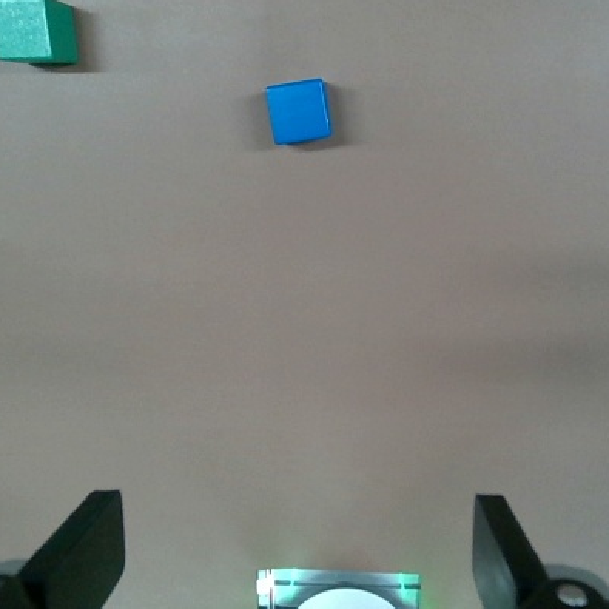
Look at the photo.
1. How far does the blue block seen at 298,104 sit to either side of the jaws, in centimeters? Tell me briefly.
Looks like 2.5cm left.
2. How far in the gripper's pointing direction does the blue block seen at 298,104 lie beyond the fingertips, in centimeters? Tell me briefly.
Around 36.0cm forward.
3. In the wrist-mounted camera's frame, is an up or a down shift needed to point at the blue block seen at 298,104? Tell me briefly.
Up, as the camera sees it.
